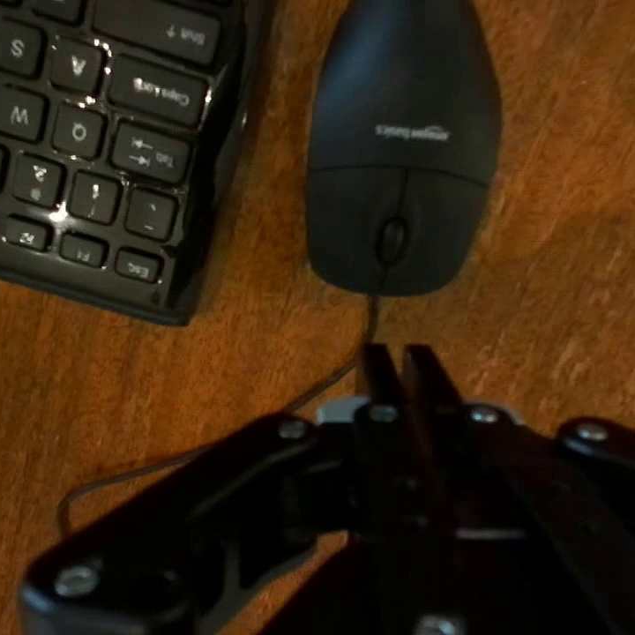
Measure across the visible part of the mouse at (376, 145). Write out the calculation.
Actual size: about 6.1 cm
Endpoints: (309, 141), (499, 153)
Apparent size = sqrt((499 - 309)^2 + (153 - 141)^2) = 190 px
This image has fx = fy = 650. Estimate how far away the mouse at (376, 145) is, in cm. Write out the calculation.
Depth = focal length * actual size / apparent size = 650 * 6.1 / 190 = 20.9 cm
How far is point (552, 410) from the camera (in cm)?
26.2
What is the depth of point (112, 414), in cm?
26.3
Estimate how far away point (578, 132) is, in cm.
22.5
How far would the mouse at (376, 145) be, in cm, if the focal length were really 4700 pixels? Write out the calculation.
Depth = focal length * actual size / apparent size = 4700 * 6.1 / 190 = 150.9 cm
